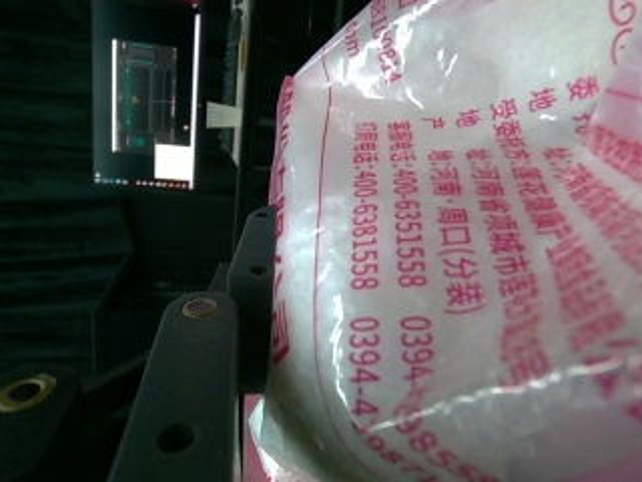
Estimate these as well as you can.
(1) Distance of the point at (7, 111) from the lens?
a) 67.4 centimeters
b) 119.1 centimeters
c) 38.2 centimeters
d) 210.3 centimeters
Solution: d
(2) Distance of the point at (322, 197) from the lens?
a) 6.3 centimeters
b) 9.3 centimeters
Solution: b
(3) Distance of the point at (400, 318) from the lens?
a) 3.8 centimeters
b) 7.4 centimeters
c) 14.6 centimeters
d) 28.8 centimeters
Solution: b
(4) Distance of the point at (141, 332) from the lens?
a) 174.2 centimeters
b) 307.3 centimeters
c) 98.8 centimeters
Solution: a
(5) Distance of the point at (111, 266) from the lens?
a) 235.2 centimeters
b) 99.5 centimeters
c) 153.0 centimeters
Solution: a
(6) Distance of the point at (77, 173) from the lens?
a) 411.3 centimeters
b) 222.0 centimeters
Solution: b
